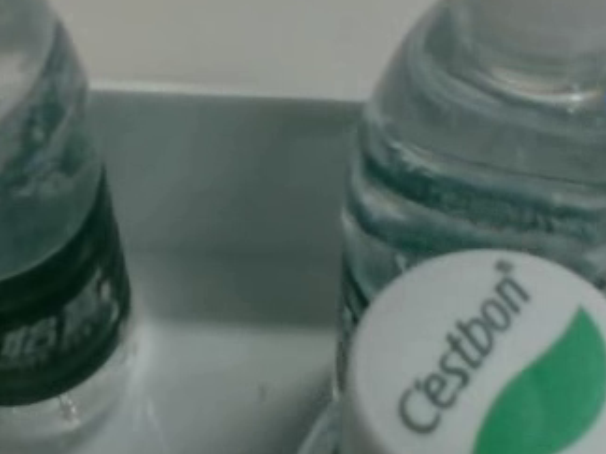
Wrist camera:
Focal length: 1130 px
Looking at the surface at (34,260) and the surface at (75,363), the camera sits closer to the surface at (34,260).
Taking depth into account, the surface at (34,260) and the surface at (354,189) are 0.070 meters apart.
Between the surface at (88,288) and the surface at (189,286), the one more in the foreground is the surface at (88,288).
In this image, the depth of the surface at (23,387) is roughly 0.275 meters.
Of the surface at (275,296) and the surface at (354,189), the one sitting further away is the surface at (275,296).
